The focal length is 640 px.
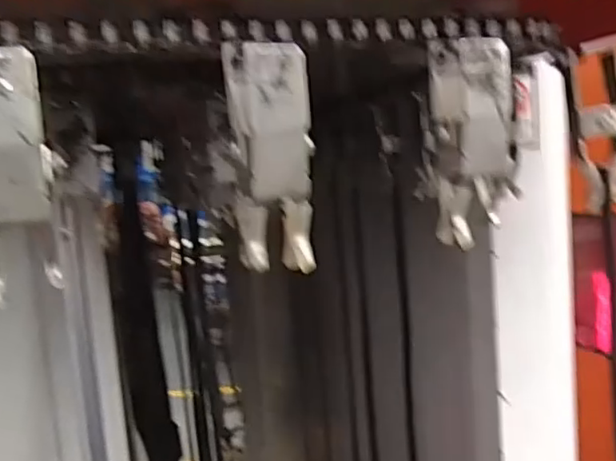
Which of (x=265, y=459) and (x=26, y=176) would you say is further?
(x=265, y=459)

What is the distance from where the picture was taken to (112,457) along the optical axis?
0.516 meters

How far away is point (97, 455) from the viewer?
1.665ft

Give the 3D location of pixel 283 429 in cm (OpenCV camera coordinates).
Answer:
(-7.5, 60.3, 192.8)

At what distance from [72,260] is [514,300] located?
415 millimetres

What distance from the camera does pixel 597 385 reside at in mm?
1214

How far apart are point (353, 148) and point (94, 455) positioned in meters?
0.466

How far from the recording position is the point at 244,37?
0.290 metres

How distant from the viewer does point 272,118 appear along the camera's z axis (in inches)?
10.21

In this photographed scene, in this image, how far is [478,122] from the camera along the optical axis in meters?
0.295

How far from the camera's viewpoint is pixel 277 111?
0.851 ft

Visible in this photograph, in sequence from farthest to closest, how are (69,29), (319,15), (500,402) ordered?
(500,402), (319,15), (69,29)

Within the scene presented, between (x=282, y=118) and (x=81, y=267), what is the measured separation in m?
0.297

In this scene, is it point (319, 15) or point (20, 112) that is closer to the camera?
point (20, 112)

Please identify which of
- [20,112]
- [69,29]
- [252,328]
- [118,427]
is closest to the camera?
[20,112]

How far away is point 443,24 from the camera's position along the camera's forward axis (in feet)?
1.071

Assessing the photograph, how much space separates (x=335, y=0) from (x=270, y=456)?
1.817 metres

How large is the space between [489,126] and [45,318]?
37.3cm

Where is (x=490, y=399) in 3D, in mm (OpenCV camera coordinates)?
(186, 171, 647)

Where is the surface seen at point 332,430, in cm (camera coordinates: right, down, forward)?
(4.0, 32.4, 103.1)

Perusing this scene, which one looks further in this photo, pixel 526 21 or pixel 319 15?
pixel 526 21

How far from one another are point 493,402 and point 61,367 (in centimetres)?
41.2

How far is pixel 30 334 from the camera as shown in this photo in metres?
0.507
